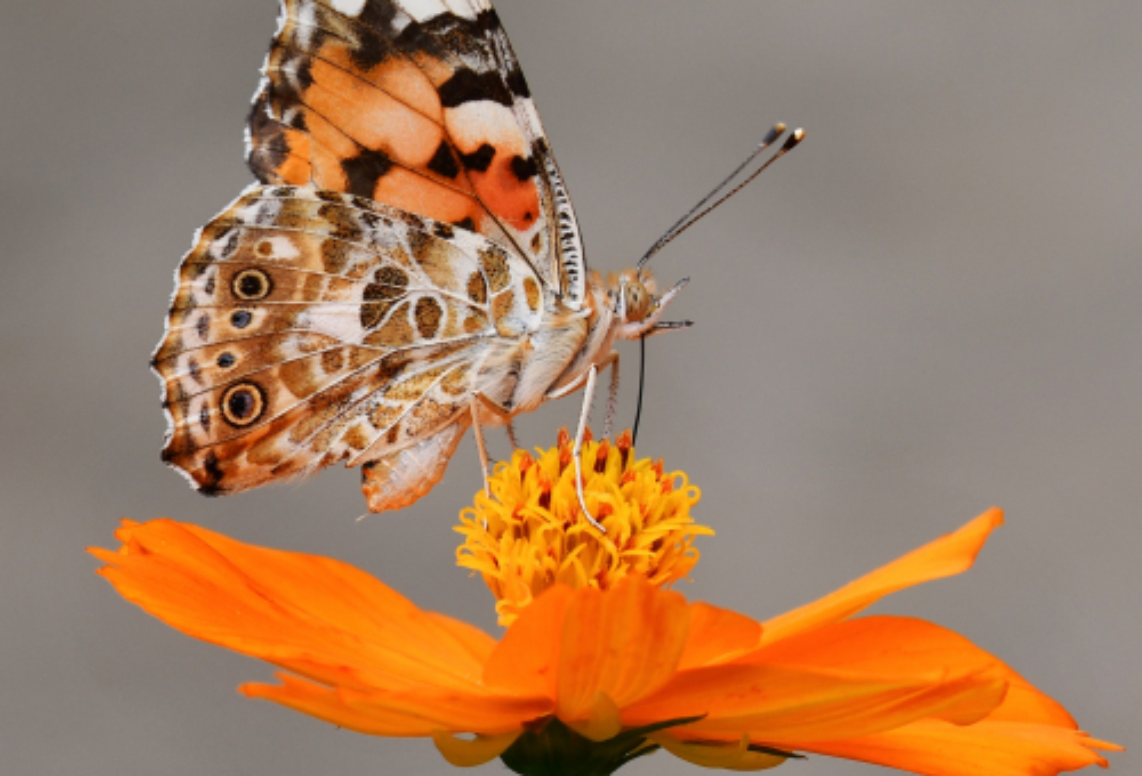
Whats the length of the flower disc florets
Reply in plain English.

Lengthwise, the flower disc florets comes in at around 0.6 in.

